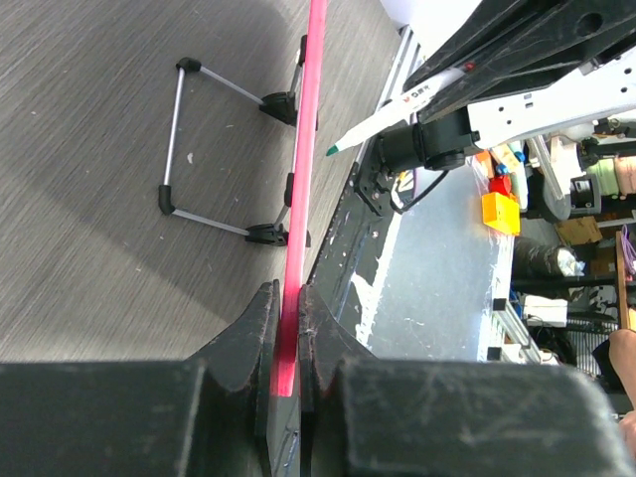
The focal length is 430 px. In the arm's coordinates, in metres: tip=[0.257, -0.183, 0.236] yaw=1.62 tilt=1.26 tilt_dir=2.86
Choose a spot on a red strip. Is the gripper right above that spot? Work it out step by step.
Red strip: pixel (306, 131)
Going straight down, the gripper lands at: (67, 320)
Offset right in the image ≈ -0.002 m
Offset up in the image ≈ 0.056 m
Image right, in the arm's axes = (cos(yaw), sin(yaw)) = (cos(1.62), sin(1.62)) = (-0.049, 0.999)
Image up, in the arm's axes = (-sin(yaw), cos(yaw)) = (-0.999, -0.049)
Move = offset right × image right + offset up × image up = -0.002 × (-0.049, 0.999) + 0.056 × (-0.999, -0.049) = (-0.056, -0.005) m
Goal = tip + move = (0.257, -0.183) + (-0.056, -0.005) = (0.201, -0.188) m
Length of the move = √((-0.056)² + (-0.005)²) = 0.056 m
Lined up (within 0.02 m)? 0.056 ≥ 0.02, so no
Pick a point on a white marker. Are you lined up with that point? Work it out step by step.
White marker: pixel (414, 98)
Going straight down, the gripper lands at: (67, 320)
Offset right in the image ≈ 0.072 m
Offset up in the image ≈ 0.100 m
Image right, in the arm's axes = (cos(yaw), sin(yaw)) = (cos(1.62), sin(1.62)) = (-0.049, 0.999)
Image up, in the arm's axes = (-sin(yaw), cos(yaw)) = (-0.999, -0.049)
Move = offset right × image right + offset up × image up = 0.072 × (-0.049, 0.999) + 0.100 × (-0.999, -0.049) = (-0.103, 0.067) m
Goal = tip + move = (0.257, -0.183) + (-0.103, 0.067) = (0.154, -0.116) m
Length of the move = √((-0.103)² + 0.067²) = 0.123 m
Lined up (within 0.02 m)? 0.123 ≥ 0.02, so no
